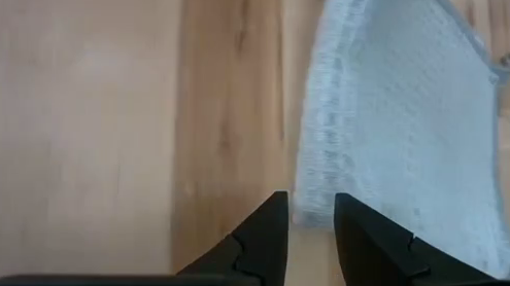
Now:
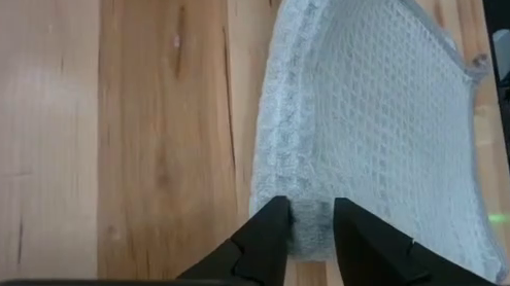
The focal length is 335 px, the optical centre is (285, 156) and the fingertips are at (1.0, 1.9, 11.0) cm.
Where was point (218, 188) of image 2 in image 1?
[269, 156]
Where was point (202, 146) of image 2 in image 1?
[257, 118]
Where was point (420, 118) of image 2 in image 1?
[447, 115]
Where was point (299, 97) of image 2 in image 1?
[343, 81]
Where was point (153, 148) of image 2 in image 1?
[217, 117]
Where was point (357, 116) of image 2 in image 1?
[390, 105]
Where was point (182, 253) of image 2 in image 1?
[237, 211]
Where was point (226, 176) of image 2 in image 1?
[276, 144]
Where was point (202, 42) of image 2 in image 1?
[260, 27]
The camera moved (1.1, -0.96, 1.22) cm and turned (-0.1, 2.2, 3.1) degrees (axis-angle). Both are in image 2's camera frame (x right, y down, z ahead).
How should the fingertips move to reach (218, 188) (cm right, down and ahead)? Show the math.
In image 1: (269, 156)
Lens distortion: small
Corrected for the turn = (269, 156) rotated by (0.1, -2.2, -3.1) degrees = (256, 157)
Parallax in x = 256 − 218 = 38 px
Pixels from centre = 256 − 285 = -29 px
Depth = (focal length × move right − pixels from centre × move ahead) / parallax = (335 × 1.1 − (-29) × 1.22) / 38 = (368.5 − (-35.38)) / 38 = 403.88 / 38 = 10.6 cm
Right of the camera = (x − centre x) × depth / focal length = (218 − 285) × 10.6 / 335 = -2.1 cm
Down from the camera = (y − centre y) × depth / focal length = (188 − 156) × 10.6 / 335 = 1.0 cm
From the fingertips = (right, down, depth) − fingertips = (-2.1, 1.0, 10.6) − (1.0, 1.9, 11.0) = (-3.1, -0.9, -0.4) cm
Is that point where the fingertips would close? maybe
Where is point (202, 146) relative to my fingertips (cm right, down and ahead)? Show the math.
In image 1: (257, 118)
Lens distortion: small
Corrected for the turn = (257, 118) rotated by (0.1, -2.2, -3.1) degrees = (242, 119)
Parallax in x = 242 − 202 = 40 px
Pixels from centre = 242 − 285 = -43 px
Depth = (focal length × move right − pixels from centre × move ahead) / parallax = (335 × 1.1 − (-43) × 1.22) / 40 = (368.5 − (-52.46)) / 40 = 420.96 / 40 = 10.5 cm
Right of the camera = (x − centre x) × depth / focal length = (202 − 285) × 10.5 / 335 = -2.6 cm
Down from the camera = (y − centre y) × depth / focal length = (146 − 156) × 10.5 / 335 = -0.3 cm
From the fingertips = (right, down, depth) − fingertips = (-2.6, -0.3, 10.5) − (1.0, 1.9, 11.0) = (-3.6, -2.2, -0.5) cm
Is that point where the fingertips would close? no
